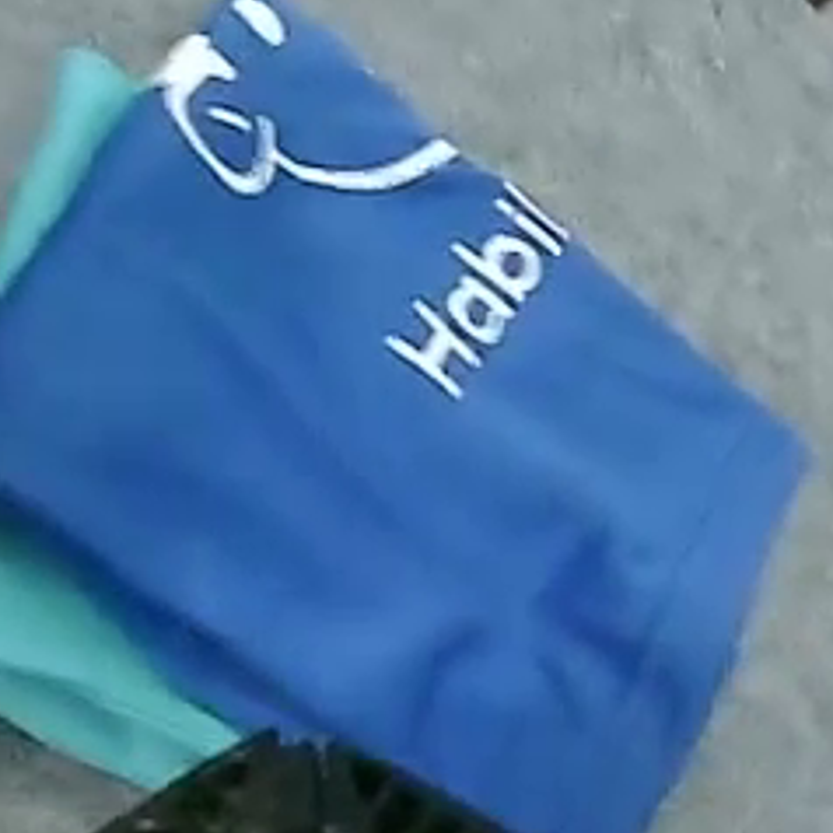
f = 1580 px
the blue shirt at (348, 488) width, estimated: 17.5 cm.
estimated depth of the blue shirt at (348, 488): 32.7 cm.
